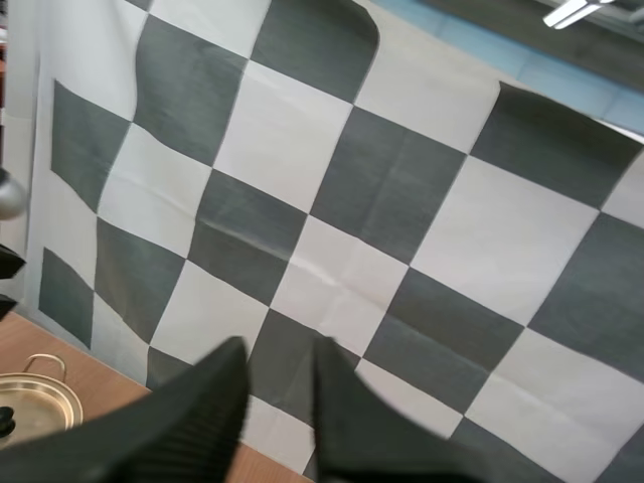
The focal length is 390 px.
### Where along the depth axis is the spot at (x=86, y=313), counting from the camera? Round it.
It's 72 centimetres away.

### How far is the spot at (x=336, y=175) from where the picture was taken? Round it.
I'd estimate 53 centimetres.

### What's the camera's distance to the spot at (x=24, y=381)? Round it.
The depth is 53 centimetres.

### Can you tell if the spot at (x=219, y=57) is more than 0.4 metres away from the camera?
yes

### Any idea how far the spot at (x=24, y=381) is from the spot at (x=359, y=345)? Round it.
Straight line: 47 centimetres.

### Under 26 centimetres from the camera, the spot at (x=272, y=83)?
no

